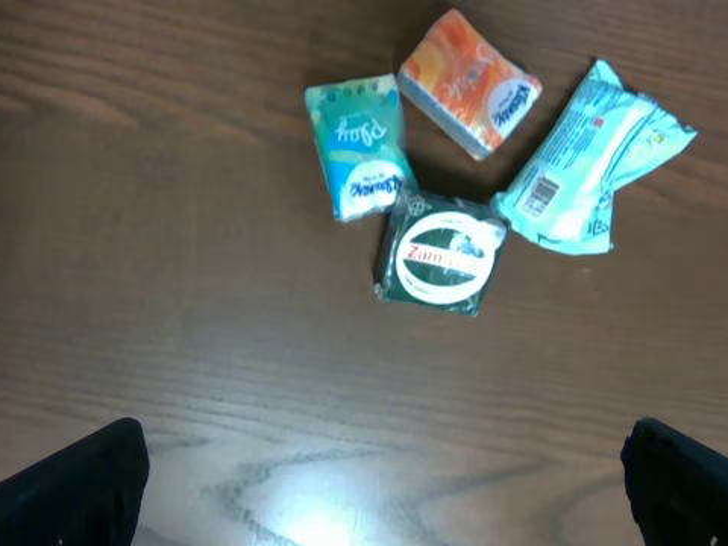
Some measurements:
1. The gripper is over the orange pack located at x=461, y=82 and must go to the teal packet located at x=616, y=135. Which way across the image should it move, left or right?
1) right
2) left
1) right
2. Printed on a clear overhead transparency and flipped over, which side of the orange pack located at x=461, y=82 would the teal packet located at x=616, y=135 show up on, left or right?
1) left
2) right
1) left
